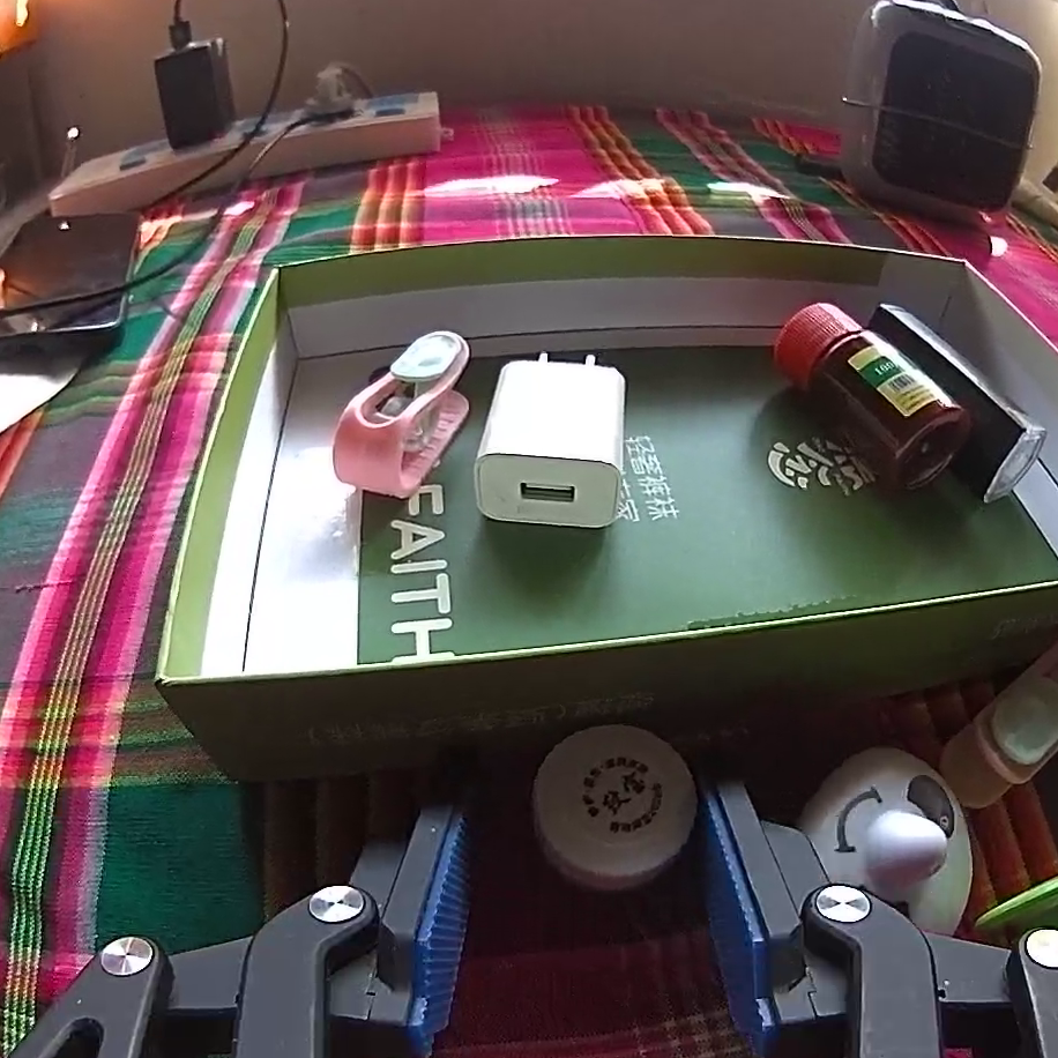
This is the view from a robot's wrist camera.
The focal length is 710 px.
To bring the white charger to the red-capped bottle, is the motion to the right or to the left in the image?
right

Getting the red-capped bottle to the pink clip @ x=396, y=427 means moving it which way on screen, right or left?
left

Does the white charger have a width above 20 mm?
yes

